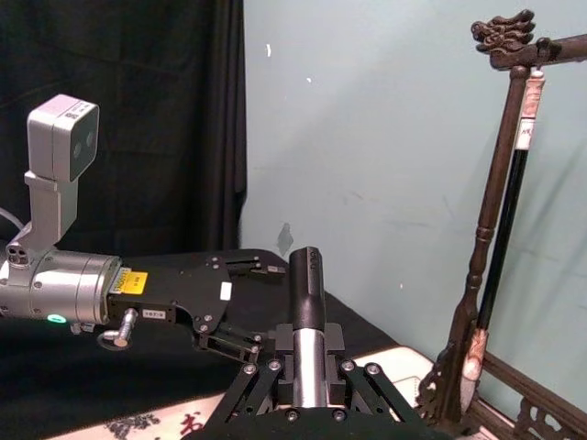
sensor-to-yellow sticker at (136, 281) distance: 30 centimeters
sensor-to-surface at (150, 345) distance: 45 centimeters
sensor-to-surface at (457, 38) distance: 42 centimeters
